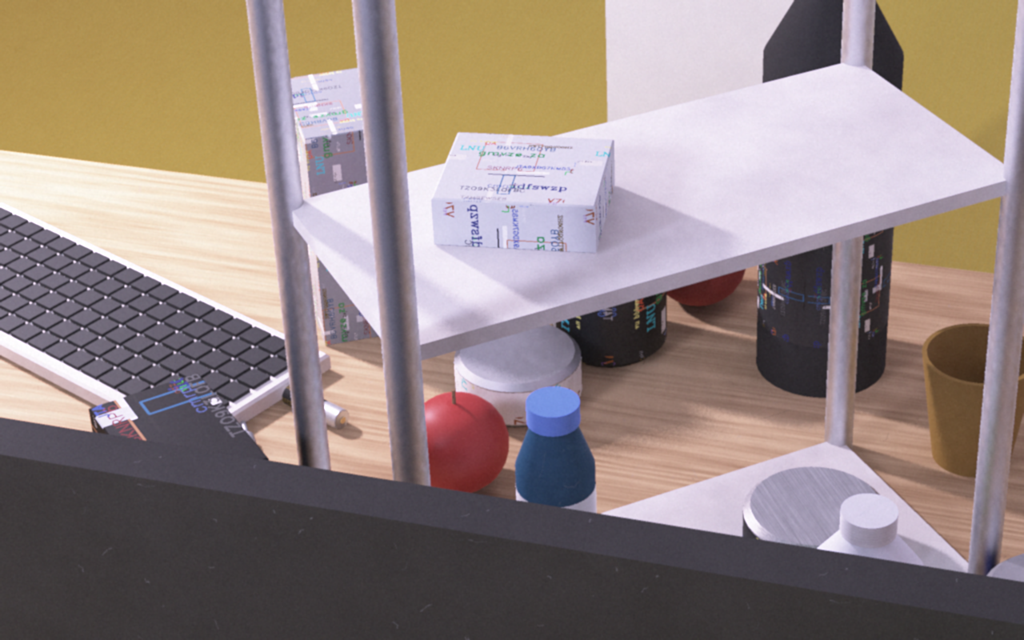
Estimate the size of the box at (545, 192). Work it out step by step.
Actual size: about 9.0 cm
Endpoints: (436, 187), (611, 196)
Size in pixels = sqrt((611 - 436)^2 + (196 - 187)^2) = 175 px
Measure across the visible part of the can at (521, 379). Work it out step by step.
Actual size: about 7.6 cm
Endpoints: (472, 393), (581, 363)
Size in pixels = sqrt((581 - 472)^2 + (393 - 363)^2) = 113 px
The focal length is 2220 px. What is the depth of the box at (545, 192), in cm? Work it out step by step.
Distance = focal length * actual size / size in pixels = 2220 * 9.0 / 175 = 114.2 cm
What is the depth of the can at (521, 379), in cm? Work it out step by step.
Distance = focal length * actual size / size in pixels = 2220 * 7.6 / 113 = 149.3 cm
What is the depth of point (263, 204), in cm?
174.1
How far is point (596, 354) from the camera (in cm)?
151.6
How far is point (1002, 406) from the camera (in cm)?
123.1
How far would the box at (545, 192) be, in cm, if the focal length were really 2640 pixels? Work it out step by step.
Distance = focal length * actual size / size in pixels = 2640 * 9.0 / 175 = 135.8 cm
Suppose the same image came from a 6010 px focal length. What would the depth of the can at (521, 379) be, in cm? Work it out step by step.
Distance = focal length * actual size / size in pixels = 6010 * 7.6 / 113 = 404.2 cm
